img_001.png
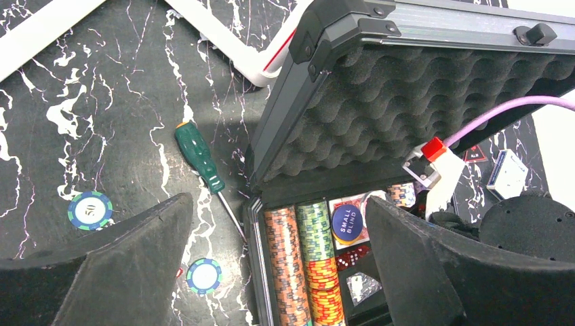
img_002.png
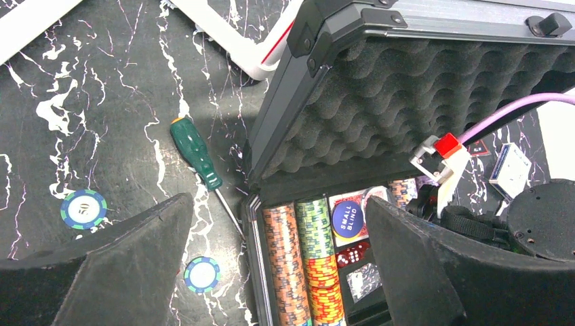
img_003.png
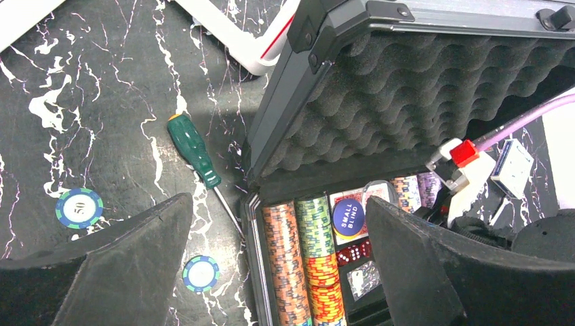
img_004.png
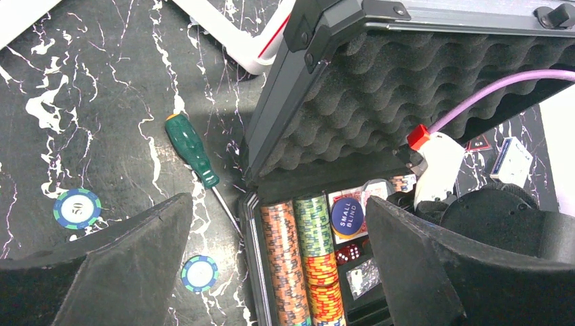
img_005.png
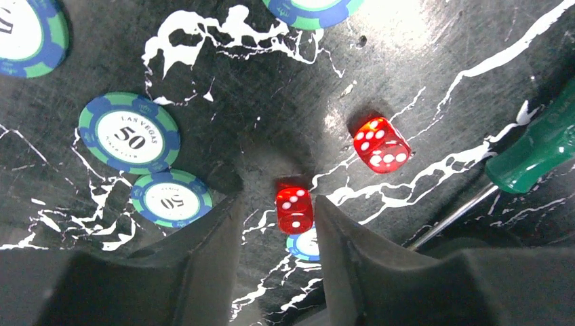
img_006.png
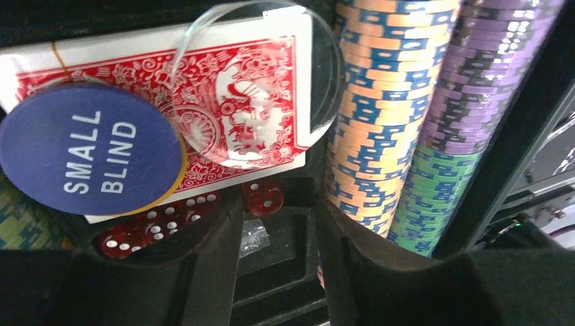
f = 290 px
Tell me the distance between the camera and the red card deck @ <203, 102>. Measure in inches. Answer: 3.6
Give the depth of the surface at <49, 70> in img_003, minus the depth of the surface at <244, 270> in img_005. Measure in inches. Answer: 3.5
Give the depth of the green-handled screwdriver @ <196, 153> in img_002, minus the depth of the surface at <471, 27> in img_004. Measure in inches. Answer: 6.7
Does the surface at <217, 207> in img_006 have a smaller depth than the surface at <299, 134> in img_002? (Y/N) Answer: Y
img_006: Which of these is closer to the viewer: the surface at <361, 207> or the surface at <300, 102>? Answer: surface at <300, 102>
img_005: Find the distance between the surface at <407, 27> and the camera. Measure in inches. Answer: 4.1
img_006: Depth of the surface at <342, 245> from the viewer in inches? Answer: 4.3
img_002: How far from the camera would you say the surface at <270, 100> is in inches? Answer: 8.7
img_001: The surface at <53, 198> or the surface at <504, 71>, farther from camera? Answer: surface at <53, 198>
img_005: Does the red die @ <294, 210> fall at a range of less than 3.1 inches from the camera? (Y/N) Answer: N
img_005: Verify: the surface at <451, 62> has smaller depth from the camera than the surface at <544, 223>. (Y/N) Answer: Y
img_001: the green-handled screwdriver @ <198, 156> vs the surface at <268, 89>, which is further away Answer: surface at <268, 89>
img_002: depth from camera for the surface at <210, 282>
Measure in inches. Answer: 13.1
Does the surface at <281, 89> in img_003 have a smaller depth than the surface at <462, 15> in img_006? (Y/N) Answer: N
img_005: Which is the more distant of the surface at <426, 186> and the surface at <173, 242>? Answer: surface at <426, 186>
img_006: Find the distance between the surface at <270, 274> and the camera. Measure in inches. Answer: 8.0
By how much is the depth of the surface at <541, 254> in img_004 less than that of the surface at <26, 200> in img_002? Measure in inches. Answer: 4.6
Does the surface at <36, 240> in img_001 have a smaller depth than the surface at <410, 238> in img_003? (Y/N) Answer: N
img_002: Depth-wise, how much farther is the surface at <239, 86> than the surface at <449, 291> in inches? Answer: 11.6
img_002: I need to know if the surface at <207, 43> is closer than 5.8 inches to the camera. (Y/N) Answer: N
